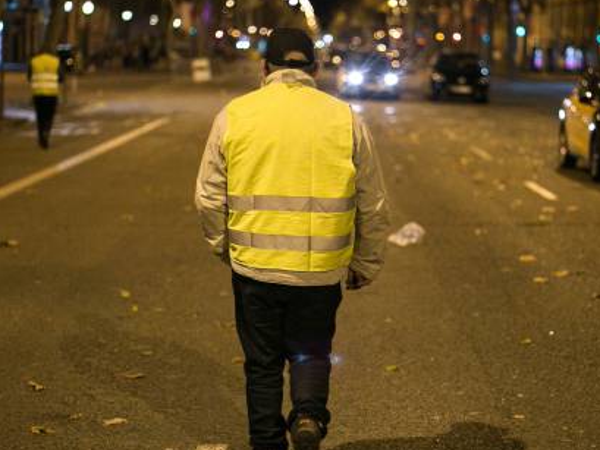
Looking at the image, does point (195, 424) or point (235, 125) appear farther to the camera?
point (195, 424)

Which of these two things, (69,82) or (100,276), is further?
(69,82)

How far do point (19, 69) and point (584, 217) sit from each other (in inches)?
2314

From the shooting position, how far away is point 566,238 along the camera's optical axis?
46.0 ft

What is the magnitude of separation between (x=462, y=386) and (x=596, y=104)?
43.7 feet

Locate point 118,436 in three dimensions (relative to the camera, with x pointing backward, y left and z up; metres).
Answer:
(-6.61, 0.83, -0.96)

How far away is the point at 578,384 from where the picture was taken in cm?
772

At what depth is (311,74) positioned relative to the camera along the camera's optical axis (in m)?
5.61

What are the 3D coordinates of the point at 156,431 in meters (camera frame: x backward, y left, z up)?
(-6.69, 0.66, -0.95)

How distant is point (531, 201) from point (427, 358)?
9436mm

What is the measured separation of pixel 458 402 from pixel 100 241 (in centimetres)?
670

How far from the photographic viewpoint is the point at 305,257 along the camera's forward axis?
17.9 feet

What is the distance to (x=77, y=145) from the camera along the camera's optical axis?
84.9ft

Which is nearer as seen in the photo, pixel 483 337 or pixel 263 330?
pixel 263 330

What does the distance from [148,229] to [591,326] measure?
6.00 m

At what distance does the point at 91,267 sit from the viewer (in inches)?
465

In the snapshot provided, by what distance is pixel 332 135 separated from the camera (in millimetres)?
5423

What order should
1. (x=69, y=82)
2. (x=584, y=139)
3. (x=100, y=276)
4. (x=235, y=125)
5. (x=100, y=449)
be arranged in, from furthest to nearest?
(x=69, y=82), (x=584, y=139), (x=100, y=276), (x=100, y=449), (x=235, y=125)

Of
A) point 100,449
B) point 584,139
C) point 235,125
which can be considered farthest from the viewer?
point 584,139

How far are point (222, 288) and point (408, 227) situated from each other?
391cm

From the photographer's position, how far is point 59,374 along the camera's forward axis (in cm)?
786

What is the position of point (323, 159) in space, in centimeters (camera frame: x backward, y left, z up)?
(-543, -9, 25)

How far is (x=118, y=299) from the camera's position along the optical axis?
1031 cm
